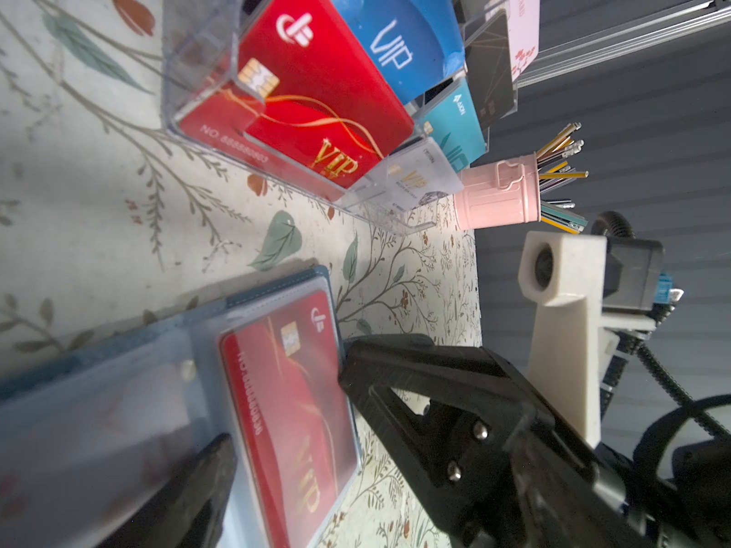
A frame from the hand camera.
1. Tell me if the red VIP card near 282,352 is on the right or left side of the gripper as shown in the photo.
Left.
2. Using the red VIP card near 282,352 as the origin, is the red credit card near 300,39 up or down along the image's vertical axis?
Up.
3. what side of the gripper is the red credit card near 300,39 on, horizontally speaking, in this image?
Left.
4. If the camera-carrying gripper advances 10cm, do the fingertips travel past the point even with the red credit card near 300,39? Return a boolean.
True
